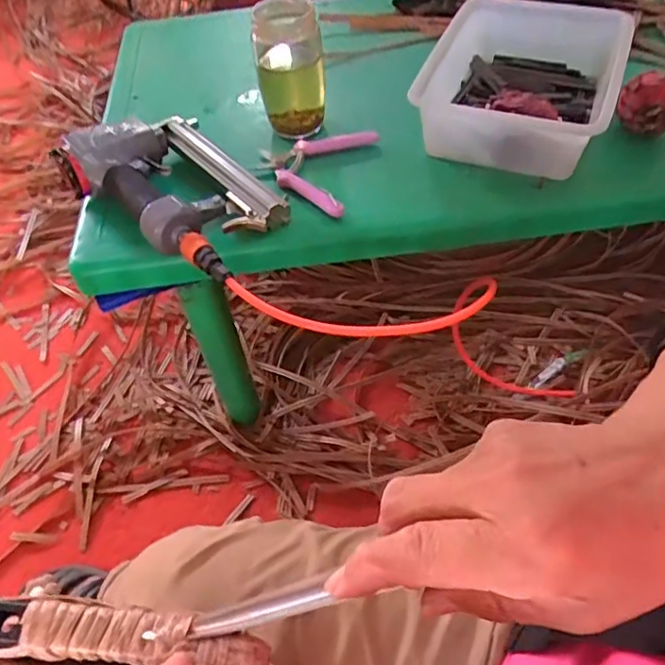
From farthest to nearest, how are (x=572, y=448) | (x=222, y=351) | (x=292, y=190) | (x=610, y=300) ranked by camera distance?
1. (x=610, y=300)
2. (x=222, y=351)
3. (x=292, y=190)
4. (x=572, y=448)

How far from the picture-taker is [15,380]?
1116 mm

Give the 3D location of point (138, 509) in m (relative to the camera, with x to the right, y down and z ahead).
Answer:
(-0.317, 0.289, 0.950)

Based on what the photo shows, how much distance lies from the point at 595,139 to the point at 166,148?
47.1 centimetres

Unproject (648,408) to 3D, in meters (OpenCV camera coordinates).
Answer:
(0.135, 0.032, 0.248)

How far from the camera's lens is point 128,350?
1154 mm

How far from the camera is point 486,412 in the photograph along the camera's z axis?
1.025m

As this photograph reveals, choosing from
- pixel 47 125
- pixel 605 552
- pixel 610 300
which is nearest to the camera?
pixel 605 552

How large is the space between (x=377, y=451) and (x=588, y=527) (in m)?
0.788

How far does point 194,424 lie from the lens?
1.029 meters

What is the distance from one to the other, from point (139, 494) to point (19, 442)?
264 mm

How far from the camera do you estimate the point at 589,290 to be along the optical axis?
1.218 meters

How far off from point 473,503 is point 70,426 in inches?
39.10

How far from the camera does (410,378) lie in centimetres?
110.0

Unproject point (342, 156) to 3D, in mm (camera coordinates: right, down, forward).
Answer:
(12, -207, 685)

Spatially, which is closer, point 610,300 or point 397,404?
point 397,404

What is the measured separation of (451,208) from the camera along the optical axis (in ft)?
2.083

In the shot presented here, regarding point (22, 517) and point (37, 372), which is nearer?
point (22, 517)

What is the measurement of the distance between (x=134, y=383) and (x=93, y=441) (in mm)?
134

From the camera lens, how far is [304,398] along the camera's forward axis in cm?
105.5

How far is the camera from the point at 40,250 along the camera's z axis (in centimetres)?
135.9

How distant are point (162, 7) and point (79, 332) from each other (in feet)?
4.109

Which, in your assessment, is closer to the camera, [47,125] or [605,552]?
[605,552]
